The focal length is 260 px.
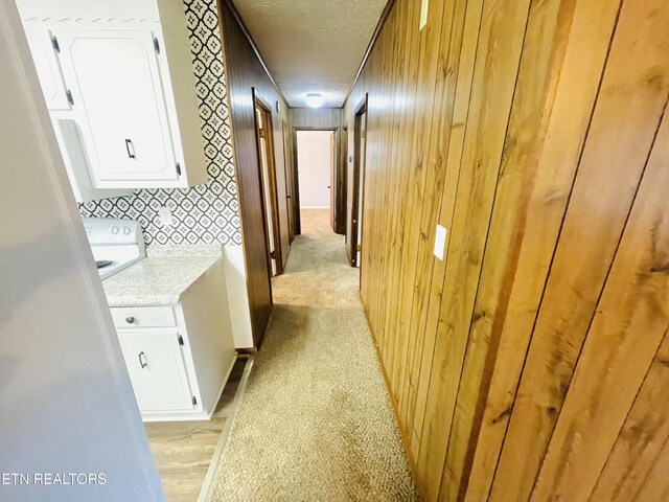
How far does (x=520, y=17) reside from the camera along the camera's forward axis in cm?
59

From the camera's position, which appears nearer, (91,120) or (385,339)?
(91,120)

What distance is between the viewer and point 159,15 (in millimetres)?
1226

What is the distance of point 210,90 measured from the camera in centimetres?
158

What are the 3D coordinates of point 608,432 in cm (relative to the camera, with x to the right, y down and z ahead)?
(63, 42, 61)

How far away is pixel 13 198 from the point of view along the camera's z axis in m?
0.41

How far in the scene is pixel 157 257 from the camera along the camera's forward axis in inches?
70.4

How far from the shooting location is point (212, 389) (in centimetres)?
168

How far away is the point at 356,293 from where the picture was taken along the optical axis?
309 centimetres

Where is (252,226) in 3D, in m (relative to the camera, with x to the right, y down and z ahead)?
(-0.65, -0.20, 2.09)

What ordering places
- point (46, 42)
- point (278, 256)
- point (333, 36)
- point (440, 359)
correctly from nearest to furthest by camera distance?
1. point (440, 359)
2. point (46, 42)
3. point (333, 36)
4. point (278, 256)

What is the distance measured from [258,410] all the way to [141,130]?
1740 millimetres

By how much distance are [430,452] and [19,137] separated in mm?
1518

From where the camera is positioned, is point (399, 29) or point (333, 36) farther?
point (333, 36)

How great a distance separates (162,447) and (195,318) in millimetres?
723

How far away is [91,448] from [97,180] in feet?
4.62

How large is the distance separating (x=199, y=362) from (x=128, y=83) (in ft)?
4.94

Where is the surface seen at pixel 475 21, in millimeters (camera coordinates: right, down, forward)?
(399, -652, 746)

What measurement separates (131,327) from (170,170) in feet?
2.79

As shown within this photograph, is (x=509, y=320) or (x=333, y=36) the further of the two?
(x=333, y=36)

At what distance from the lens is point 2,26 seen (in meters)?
0.40

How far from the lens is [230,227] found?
1.81 metres

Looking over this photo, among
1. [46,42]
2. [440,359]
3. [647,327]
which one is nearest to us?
[647,327]
